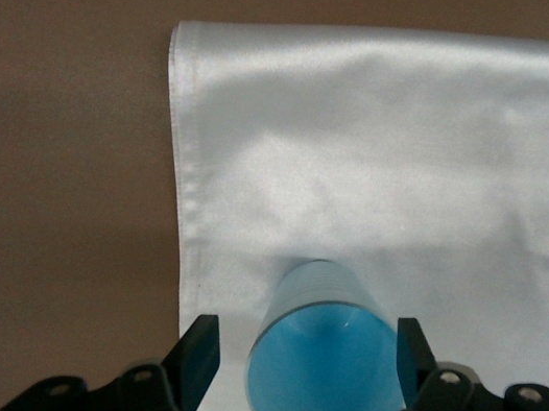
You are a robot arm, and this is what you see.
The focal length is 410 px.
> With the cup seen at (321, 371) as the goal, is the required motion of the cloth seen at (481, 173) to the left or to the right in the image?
left
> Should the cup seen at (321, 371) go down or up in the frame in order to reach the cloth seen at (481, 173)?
up
